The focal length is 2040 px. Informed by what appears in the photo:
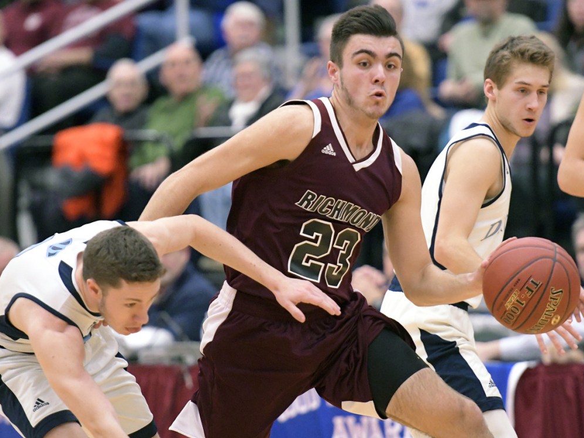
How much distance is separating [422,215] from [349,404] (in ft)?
4.62

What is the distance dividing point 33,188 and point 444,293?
35.5 ft

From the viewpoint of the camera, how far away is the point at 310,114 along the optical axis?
31.2 feet

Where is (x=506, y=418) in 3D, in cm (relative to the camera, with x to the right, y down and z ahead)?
(103, 95, 976)

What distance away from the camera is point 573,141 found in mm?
10024

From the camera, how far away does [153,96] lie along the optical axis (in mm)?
21281

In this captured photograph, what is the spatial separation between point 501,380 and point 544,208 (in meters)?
3.45

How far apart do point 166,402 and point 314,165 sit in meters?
5.25

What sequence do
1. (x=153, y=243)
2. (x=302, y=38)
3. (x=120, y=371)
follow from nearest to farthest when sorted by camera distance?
(x=153, y=243) < (x=120, y=371) < (x=302, y=38)

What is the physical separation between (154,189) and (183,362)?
12.1ft

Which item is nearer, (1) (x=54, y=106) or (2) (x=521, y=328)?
(2) (x=521, y=328)

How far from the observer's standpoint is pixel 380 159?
9.78 m

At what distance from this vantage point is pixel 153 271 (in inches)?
321

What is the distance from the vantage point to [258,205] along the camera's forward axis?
31.5 feet

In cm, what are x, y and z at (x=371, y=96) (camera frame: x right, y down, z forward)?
(37, -57, 942)

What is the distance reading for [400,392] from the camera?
924 centimetres

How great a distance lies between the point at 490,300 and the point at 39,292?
2.00m

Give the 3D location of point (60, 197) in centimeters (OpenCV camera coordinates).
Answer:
(-211, -20, 1862)

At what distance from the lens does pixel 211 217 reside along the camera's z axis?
17859 millimetres

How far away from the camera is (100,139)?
725 inches

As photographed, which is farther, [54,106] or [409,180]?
[54,106]

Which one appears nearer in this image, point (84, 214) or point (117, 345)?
point (117, 345)

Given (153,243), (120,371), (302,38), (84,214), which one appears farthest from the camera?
(302,38)
